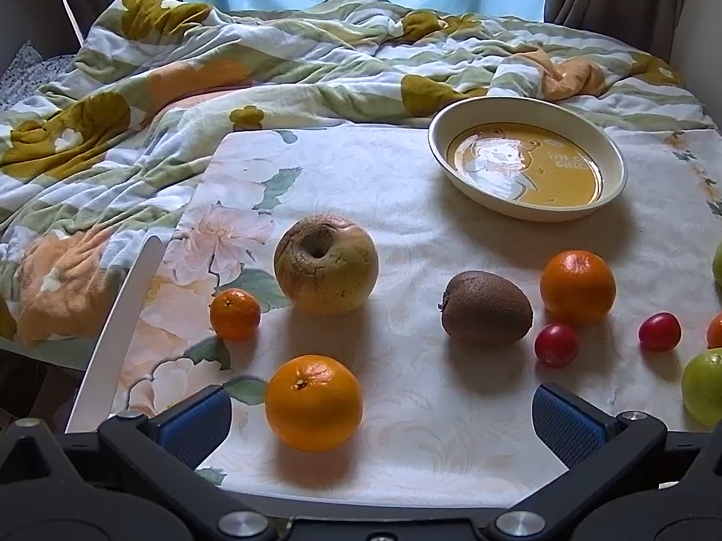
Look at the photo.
Which way should the wrist camera pan, left or right, to push the kiwi out of the image soonest? -> left
To group a napkin with the kiwi, which side of the photo, right or left, should it be placed on? -> right
